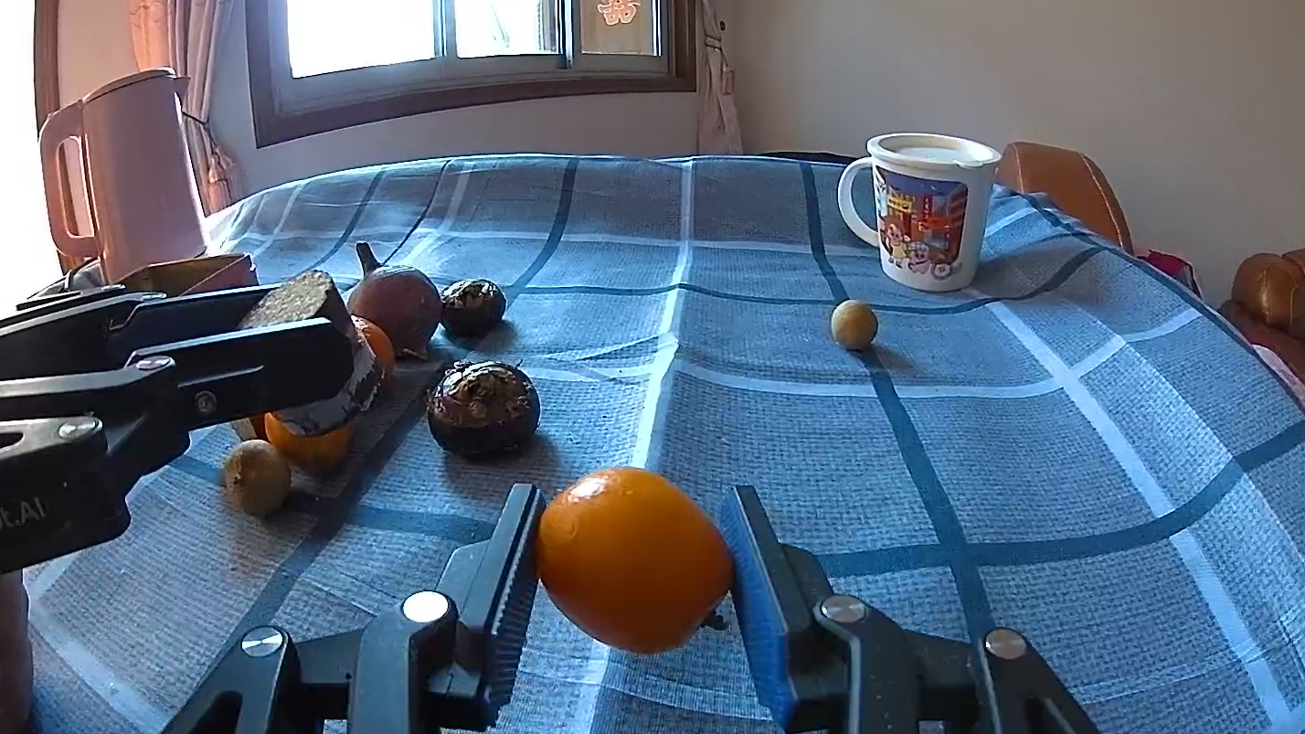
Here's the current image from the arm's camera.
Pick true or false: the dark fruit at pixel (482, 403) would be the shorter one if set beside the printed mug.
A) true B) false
A
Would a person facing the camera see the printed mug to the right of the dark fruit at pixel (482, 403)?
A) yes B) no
B
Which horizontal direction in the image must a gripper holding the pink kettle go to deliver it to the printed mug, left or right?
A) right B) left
A
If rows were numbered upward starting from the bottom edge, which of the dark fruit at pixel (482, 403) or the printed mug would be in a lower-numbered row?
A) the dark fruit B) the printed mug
A
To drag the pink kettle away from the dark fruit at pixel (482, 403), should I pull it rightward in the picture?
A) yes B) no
B
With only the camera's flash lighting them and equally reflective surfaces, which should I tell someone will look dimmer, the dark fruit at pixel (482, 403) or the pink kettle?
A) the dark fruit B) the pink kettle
B
